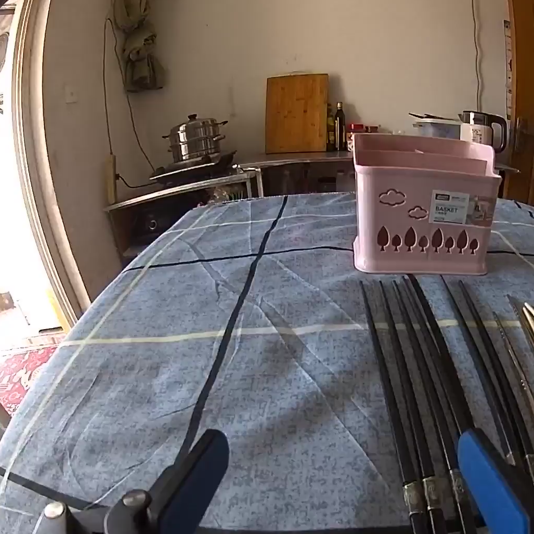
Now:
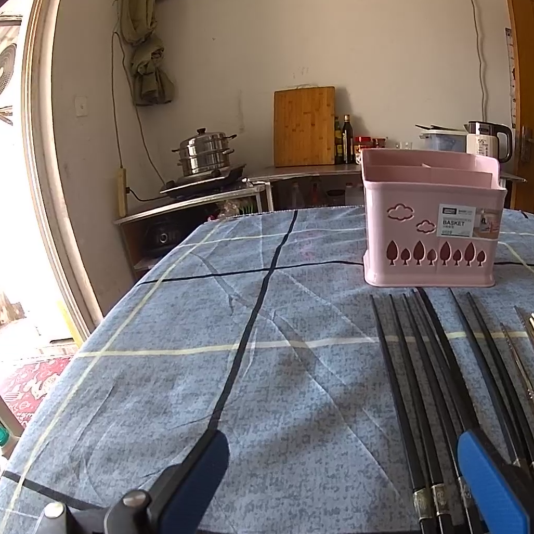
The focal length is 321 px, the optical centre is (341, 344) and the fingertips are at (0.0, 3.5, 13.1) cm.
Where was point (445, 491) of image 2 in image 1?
[436, 485]
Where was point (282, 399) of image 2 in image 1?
[268, 387]
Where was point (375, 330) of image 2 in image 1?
[364, 317]
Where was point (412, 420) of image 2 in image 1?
[402, 410]
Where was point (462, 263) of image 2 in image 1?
[454, 251]
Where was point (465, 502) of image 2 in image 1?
[457, 496]
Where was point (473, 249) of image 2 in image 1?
[466, 237]
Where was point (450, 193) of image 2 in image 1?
[443, 179]
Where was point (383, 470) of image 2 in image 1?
[372, 462]
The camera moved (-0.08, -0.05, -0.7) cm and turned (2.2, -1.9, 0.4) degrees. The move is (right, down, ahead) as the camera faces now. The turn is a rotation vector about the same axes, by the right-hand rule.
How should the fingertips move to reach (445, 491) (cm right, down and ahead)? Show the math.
Same point in image 1: (436, 485)
Lens distortion: too large to triangulate
Depth ≈ 14.4 cm
Right of the camera ≈ 5.3 cm
Down from the camera ≈ 7.5 cm
From the fingertips = (right, down, depth) - fingertips = (5.3, 7.5, 14.4) - (0.0, 3.5, 13.1) = (5.3, 4.0, 1.3) cm
Is that point where the fingertips would close? no
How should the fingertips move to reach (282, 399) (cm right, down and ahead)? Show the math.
Same point in image 1: (268, 387)
Lens distortion: small
Corrected for the turn = (268, 387) rotated by (-2.2, 1.9, -0.4) degrees = (279, 400)
Parallax in x = 279 - 282 = -3 px, too small to triangulate
Depth ≈ 20.6 cm
Right of the camera = (x - centre x) * depth / focal length = (282 - 341) * 20.6 / 321 = -3.8 cm
Down from the camera = (y - centre y) * depth / focal length = (399 - 344) * 20.6 / 321 = 3.5 cm
From the fingertips = (right, down, depth) - fingertips = (-3.8, 3.5, 20.6) - (0.0, 3.5, 13.1) = (-3.8, 0.0, 7.5) cm
Is that point where the fingertips would close? no
